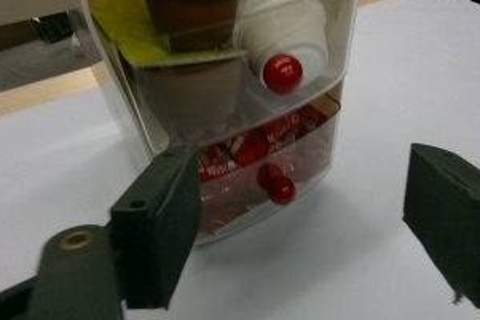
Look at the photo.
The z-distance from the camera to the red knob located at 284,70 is 14 cm.
